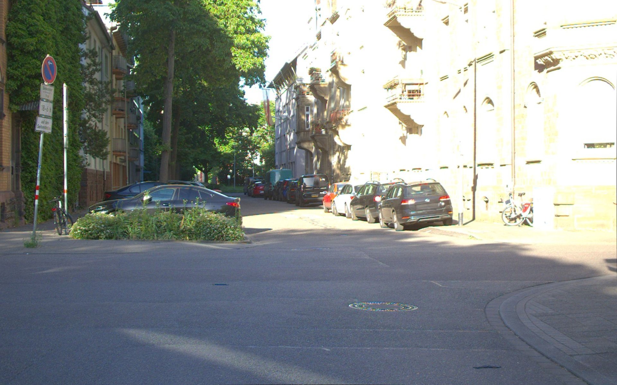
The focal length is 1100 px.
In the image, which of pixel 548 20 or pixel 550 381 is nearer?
pixel 550 381

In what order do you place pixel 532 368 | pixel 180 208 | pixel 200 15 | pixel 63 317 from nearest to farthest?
pixel 532 368, pixel 63 317, pixel 180 208, pixel 200 15

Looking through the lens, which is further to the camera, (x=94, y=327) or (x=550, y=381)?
(x=94, y=327)

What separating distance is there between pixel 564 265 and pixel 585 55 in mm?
11741

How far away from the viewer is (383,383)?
791cm

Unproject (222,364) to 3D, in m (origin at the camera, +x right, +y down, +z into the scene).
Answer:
(-0.66, 1.38, 8.63)

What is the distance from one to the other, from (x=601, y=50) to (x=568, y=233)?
4721mm

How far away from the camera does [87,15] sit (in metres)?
44.8

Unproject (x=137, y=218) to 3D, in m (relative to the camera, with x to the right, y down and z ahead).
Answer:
(-4.19, 0.74, 27.22)

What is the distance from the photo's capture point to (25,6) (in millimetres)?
31437

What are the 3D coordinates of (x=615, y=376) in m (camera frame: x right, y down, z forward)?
(2.33, 1.41, 8.30)

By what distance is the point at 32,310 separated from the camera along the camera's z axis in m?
11.8

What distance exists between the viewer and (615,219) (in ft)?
91.9

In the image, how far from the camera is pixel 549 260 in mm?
18635

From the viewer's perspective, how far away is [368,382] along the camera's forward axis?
791 centimetres

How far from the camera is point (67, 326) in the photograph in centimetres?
1055

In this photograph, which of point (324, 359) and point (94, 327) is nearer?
point (324, 359)

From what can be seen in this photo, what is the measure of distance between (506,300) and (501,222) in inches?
816

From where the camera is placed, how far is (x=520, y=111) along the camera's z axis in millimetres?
33043

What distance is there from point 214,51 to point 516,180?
75.1ft

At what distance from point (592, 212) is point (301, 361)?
829 inches

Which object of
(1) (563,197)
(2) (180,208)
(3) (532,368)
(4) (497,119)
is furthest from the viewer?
(4) (497,119)

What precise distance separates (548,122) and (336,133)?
1759 inches
